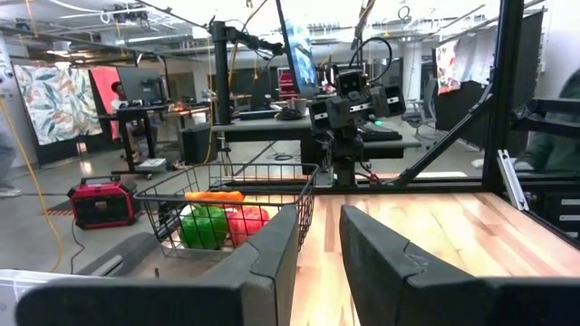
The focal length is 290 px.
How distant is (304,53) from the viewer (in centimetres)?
120.0

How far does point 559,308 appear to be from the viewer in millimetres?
36

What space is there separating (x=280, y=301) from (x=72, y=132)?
15.860 ft

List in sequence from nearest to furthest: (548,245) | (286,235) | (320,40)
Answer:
(286,235) < (548,245) < (320,40)

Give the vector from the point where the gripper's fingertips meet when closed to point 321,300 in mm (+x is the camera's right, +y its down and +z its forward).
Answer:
(27, 156, 270)

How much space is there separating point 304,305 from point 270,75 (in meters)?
3.724

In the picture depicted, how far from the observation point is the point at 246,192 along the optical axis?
0.776m

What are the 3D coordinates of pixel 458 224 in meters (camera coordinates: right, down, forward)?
(0.308, 0.109, 0.542)

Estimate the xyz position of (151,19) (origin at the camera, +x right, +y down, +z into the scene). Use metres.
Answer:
(-2.130, -2.213, 4.398)

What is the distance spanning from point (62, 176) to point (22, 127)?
2.640 feet

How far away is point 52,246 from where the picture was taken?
2178 mm

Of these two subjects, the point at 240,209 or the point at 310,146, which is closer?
the point at 240,209

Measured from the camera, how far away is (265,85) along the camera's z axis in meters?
4.011

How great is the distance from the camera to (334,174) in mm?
790

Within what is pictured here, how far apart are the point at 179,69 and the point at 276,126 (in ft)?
13.754

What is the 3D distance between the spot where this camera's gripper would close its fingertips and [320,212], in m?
0.528

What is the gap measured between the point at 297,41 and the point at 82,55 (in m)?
4.789

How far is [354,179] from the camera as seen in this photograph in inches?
30.44

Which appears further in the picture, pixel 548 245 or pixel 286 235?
pixel 548 245

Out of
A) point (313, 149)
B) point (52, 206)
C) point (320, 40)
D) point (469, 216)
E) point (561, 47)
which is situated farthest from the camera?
point (320, 40)

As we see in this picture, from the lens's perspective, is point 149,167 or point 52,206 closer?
point 52,206

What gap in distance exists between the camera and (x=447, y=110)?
3.662 m

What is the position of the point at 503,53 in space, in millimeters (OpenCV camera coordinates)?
(460, -244, 634)

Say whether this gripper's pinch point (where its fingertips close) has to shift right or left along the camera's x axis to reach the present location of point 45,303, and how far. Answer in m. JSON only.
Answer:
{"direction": "left", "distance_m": 0.040}

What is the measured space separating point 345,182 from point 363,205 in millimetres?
128

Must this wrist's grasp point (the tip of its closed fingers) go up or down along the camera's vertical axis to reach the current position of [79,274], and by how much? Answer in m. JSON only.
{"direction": "down", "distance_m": 0.110}

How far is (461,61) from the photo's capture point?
11.653ft
